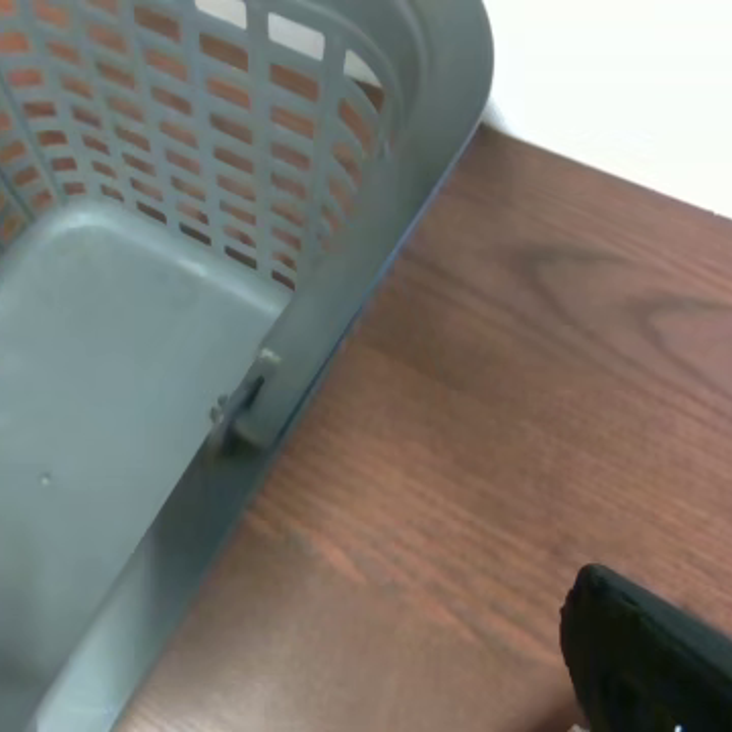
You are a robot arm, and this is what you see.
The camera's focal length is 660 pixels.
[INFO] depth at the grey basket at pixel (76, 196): 18 inches.
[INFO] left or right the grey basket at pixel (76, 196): Left.
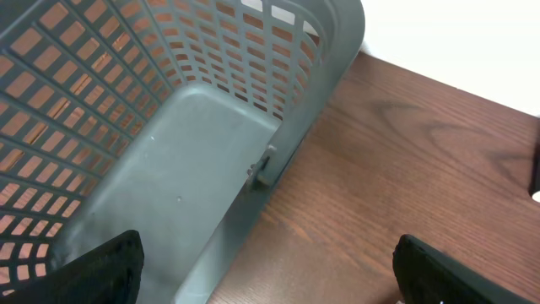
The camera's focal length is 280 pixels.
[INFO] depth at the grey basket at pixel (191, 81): 18 inches.
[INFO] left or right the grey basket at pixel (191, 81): Left.
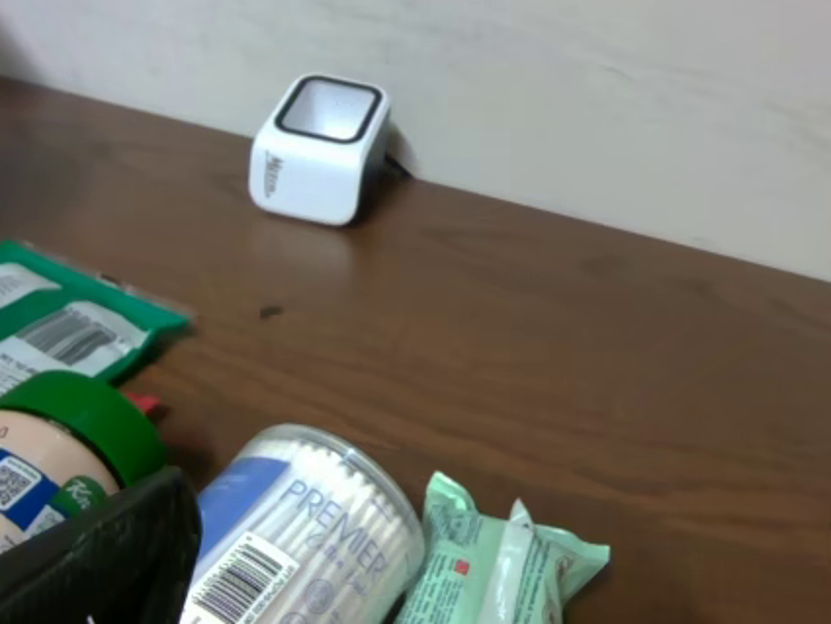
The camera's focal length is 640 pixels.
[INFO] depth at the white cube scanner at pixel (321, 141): 19 inches.
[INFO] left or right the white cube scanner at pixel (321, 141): Left.
